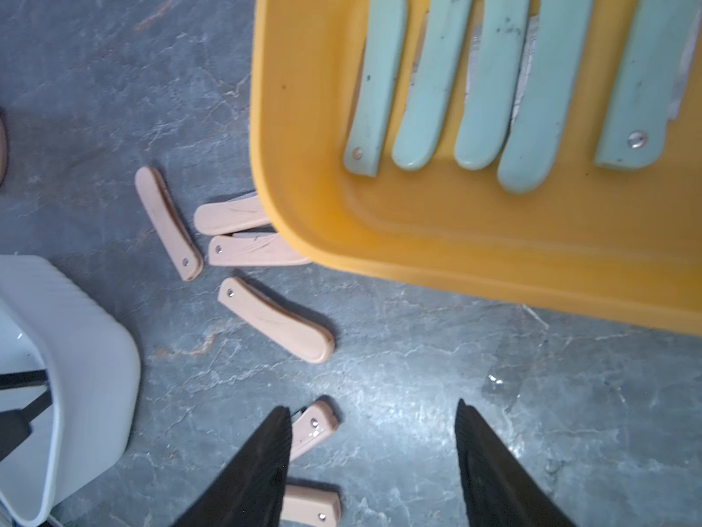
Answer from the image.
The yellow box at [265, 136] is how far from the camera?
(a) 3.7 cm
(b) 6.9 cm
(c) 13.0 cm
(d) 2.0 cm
c
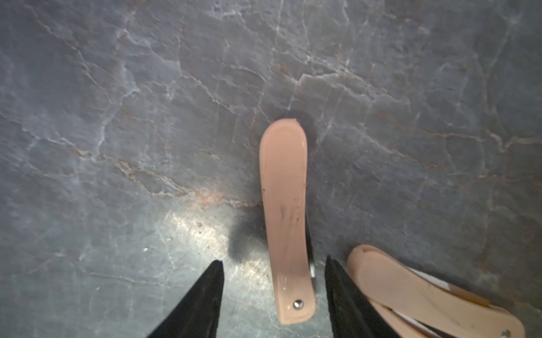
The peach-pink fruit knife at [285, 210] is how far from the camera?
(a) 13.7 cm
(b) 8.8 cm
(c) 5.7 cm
b
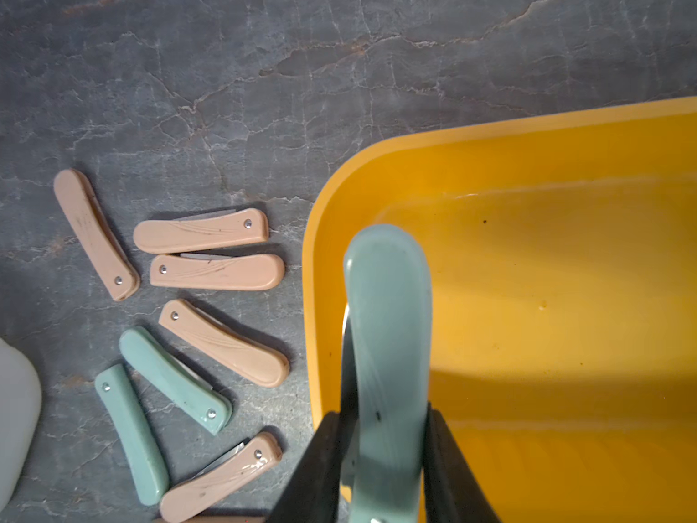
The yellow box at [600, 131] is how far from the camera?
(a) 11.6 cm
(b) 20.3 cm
a
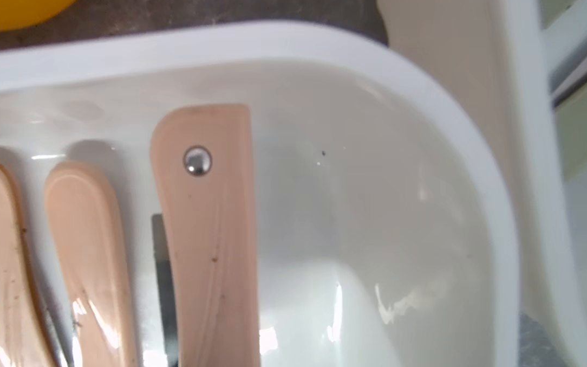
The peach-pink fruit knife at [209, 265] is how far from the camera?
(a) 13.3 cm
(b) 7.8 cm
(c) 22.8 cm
b
